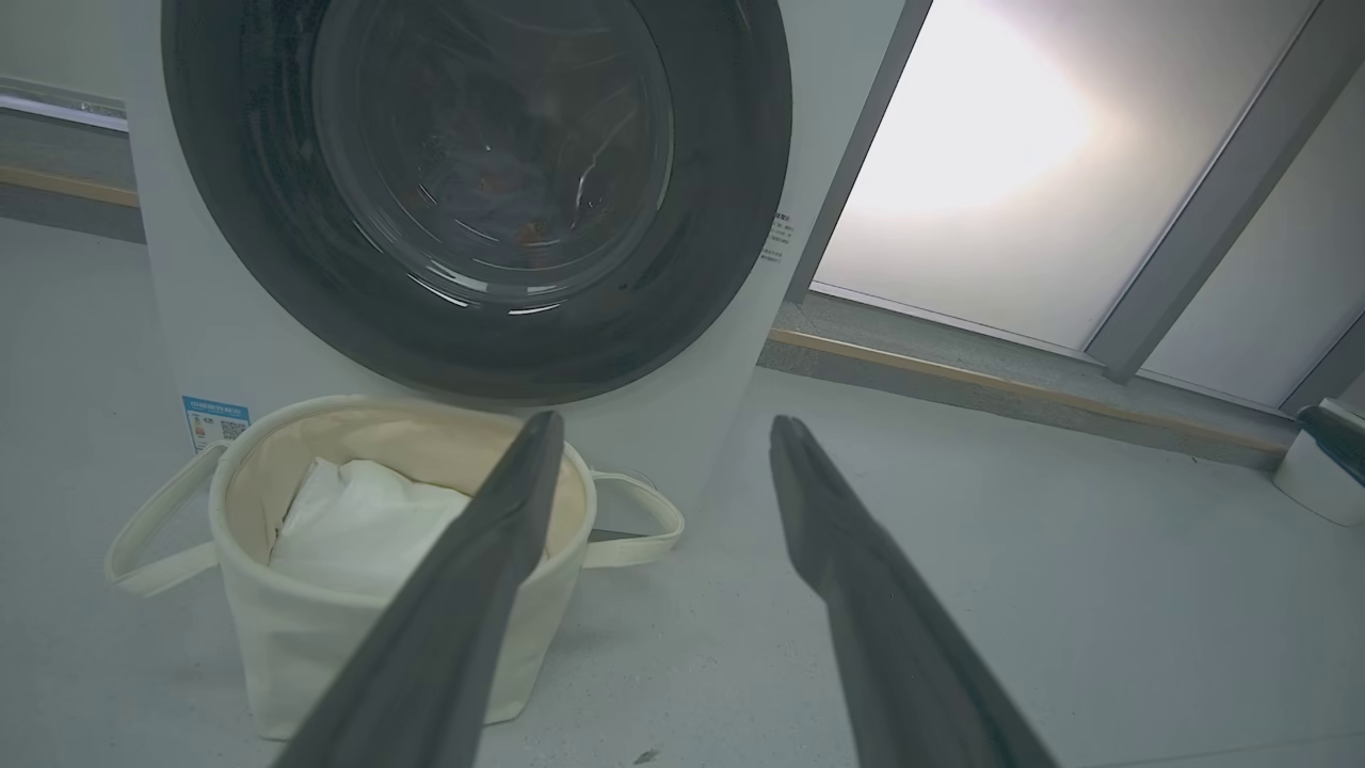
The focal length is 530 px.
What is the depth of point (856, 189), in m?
1.53
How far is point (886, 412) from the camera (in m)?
1.31
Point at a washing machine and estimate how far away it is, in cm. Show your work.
Pixel: (499, 265)
Opposite edges: (149, 255), (799, 255)
Apparent size = 799 - 149 = 650 px
True size ≈ 60.3 cm
Distance from the camera = focal length · true size / apparent size = 530 · 60.3 / 650 = 49.2 cm
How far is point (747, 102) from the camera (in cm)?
41.8
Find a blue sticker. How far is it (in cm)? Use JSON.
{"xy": [215, 419], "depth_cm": 55.8}
